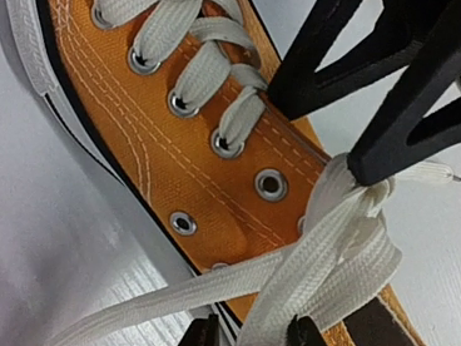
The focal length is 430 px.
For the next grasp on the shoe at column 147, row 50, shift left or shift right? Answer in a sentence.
I'm going with left.

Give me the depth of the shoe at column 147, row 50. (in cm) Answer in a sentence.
It's 11.6cm away.

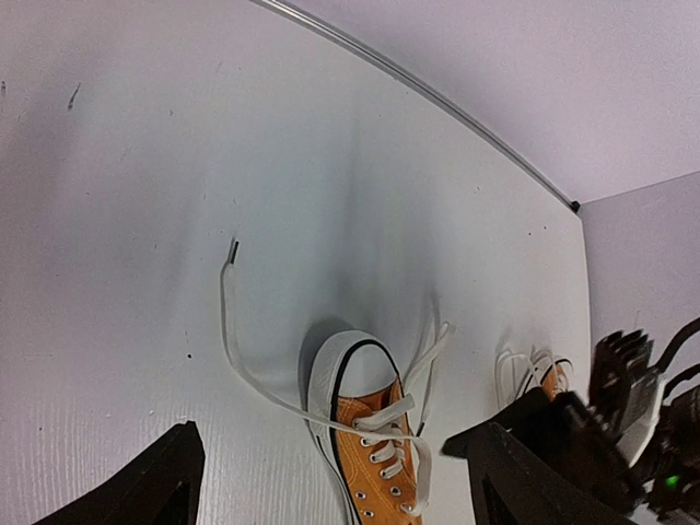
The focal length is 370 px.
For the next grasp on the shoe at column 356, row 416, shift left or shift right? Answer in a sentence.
I'm going with right.

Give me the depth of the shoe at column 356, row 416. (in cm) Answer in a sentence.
It's 26.1cm away.

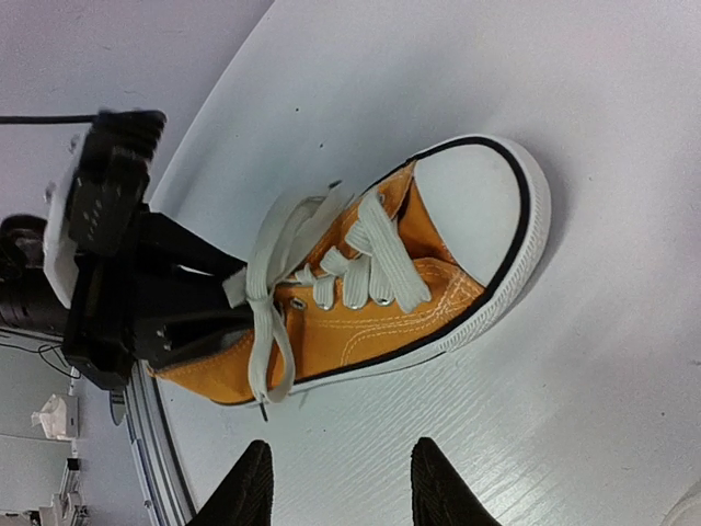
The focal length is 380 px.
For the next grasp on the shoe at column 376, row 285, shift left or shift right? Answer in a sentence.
I'm going with right.

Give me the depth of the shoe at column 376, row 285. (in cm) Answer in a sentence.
It's 17.5cm away.

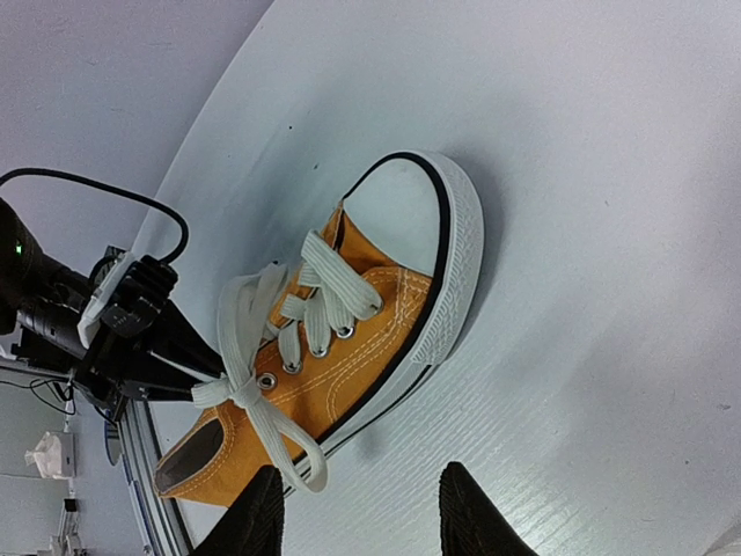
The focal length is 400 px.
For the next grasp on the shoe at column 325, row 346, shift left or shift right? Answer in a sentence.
I'm going with left.

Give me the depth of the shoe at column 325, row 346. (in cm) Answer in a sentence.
It's 17.3cm away.

